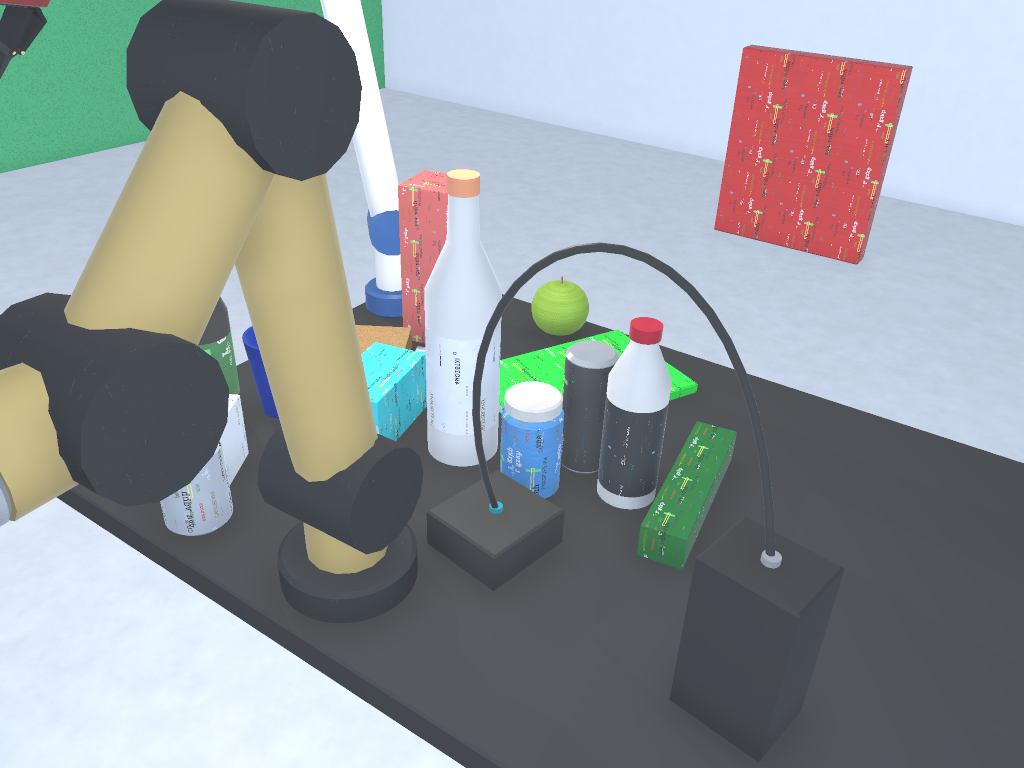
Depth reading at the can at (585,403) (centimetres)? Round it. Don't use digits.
Eighty-five centimetres
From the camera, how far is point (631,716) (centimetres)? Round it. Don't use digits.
Sixty-four centimetres
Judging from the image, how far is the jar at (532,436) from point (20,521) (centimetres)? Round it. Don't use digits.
One hundred thirty-seven centimetres
